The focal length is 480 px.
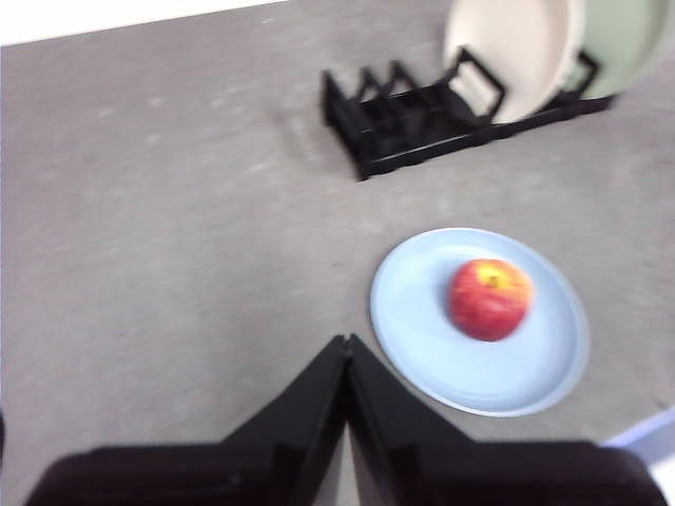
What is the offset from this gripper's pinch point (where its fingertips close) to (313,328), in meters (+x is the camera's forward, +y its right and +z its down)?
(0.339, -0.032, 0.043)

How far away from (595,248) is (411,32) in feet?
1.488

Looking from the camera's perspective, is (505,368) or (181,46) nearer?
(505,368)

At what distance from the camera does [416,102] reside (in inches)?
25.26

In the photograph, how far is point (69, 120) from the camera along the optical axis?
60.7 centimetres

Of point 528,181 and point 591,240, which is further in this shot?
point 528,181

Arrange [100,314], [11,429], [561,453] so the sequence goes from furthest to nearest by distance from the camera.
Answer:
[100,314] > [11,429] > [561,453]

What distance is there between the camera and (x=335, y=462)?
4.04 inches

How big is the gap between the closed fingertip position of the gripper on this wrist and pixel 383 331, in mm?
328

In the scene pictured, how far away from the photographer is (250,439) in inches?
3.14

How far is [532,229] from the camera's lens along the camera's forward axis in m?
0.547

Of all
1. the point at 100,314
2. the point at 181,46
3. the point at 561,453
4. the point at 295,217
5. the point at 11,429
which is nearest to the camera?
the point at 561,453

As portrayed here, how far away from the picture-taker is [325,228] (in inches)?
20.97

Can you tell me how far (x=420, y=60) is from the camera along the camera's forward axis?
2.381 feet

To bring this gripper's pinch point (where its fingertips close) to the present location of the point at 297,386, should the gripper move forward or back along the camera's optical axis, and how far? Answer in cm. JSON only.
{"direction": "back", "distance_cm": 2.4}

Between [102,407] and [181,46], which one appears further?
[181,46]

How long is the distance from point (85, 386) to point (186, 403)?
3.51 inches

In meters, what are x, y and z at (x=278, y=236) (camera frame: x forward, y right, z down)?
(0.522, -0.073, -0.019)

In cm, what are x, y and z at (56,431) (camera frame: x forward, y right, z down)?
(39.6, -23.8, 14.7)

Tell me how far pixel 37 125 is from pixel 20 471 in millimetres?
419

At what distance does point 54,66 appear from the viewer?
2.190 ft

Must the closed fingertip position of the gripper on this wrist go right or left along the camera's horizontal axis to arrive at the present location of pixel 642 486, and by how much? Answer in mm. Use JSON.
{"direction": "right", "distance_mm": 31}

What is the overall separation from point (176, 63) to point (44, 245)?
0.331 metres

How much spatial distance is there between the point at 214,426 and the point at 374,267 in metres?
0.218

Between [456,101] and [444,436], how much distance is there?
620 millimetres

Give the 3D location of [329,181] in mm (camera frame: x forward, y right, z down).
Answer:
(573, -19, -86)

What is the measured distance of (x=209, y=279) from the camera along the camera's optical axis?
48.7 cm
